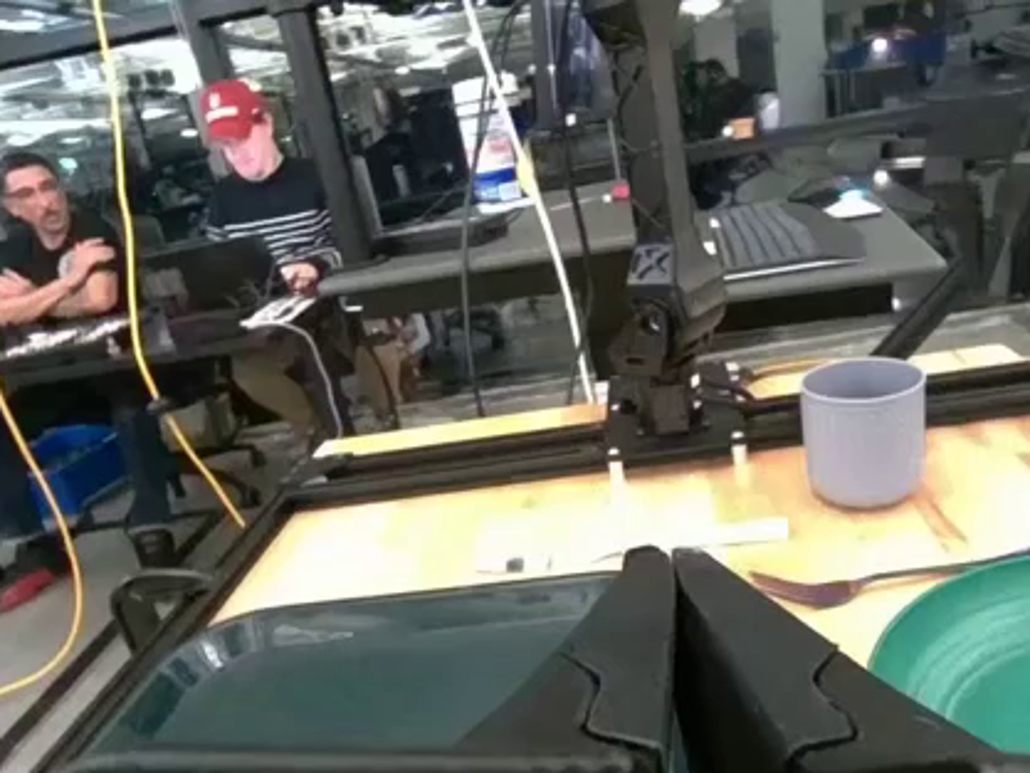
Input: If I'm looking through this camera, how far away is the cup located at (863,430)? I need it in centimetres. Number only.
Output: 55.9
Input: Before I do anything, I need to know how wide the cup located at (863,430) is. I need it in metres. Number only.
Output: 0.083
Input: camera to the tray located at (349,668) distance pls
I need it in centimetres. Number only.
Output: 51.3
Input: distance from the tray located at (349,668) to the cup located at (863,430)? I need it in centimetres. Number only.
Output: 38.2
